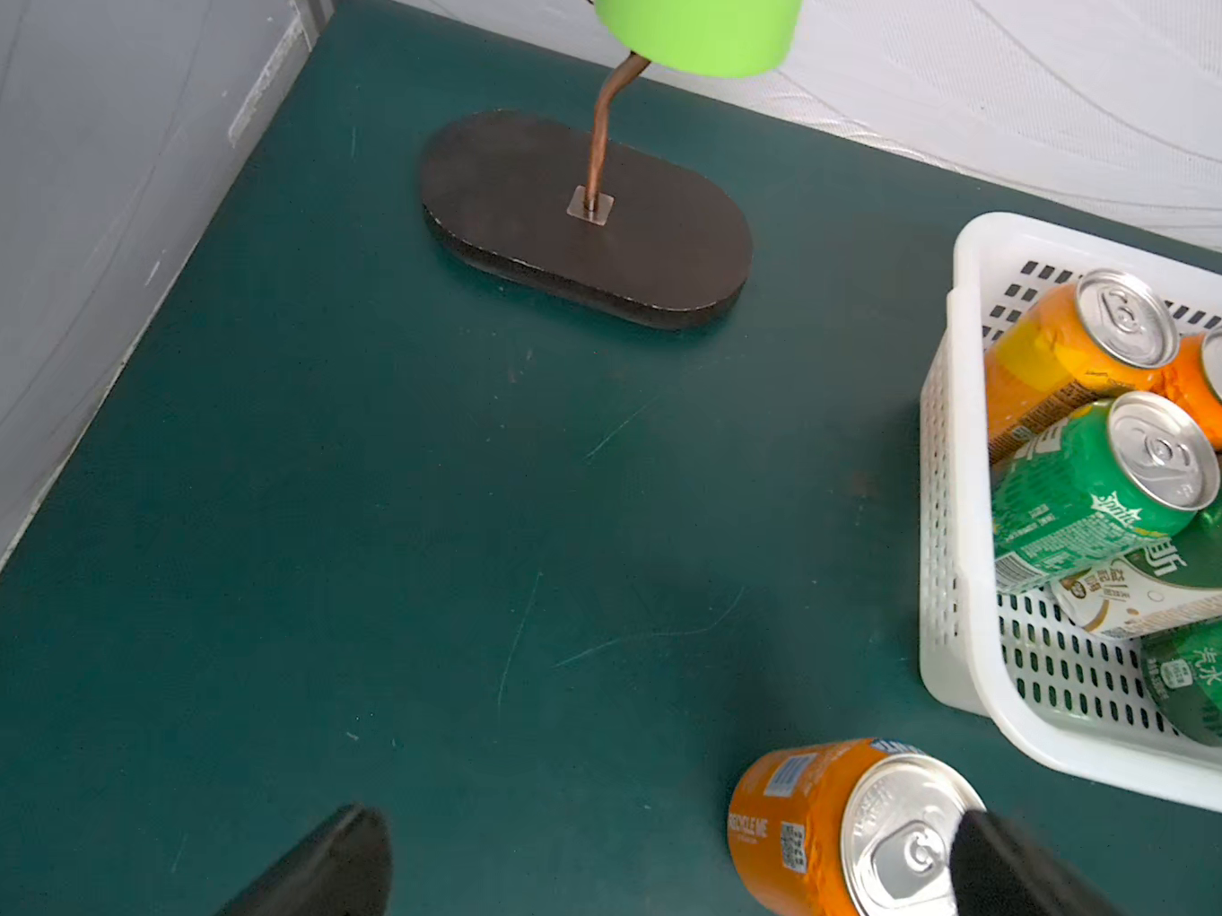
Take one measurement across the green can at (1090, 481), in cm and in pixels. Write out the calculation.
Physical span ~ 6.2 cm
Edges: (1067, 417), (1118, 555)
Apparent span = sqrt((1118 - 1067)**2 + (555 - 417)**2) = 147 px
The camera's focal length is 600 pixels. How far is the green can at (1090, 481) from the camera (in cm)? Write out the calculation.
Distance = focal length * physical span / apparent span = 600 * 6.2 / 147 = 25.3 cm
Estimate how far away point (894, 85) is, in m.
0.453
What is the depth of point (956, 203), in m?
0.477
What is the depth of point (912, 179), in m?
0.477
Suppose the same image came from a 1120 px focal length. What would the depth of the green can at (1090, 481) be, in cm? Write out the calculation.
Distance = focal length * physical span / apparent span = 1120 * 6.2 / 147 = 47.2 cm
